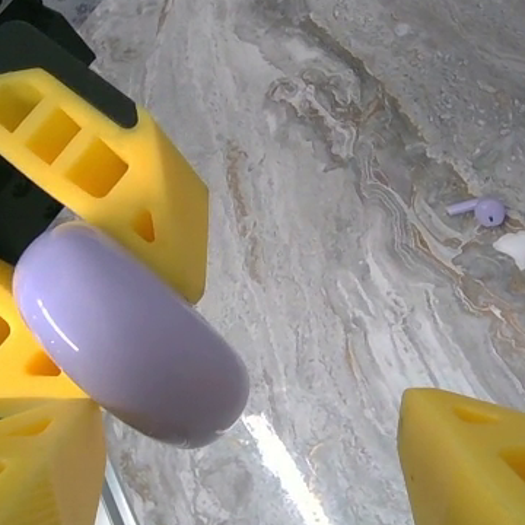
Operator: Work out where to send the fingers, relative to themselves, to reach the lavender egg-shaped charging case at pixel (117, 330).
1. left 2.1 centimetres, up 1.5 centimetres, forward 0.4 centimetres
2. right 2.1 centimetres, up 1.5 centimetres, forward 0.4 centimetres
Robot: 1
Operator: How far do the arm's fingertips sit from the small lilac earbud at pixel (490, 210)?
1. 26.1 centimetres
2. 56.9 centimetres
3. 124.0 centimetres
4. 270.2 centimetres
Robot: 1
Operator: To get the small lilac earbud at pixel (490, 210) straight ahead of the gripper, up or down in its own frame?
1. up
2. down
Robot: 2
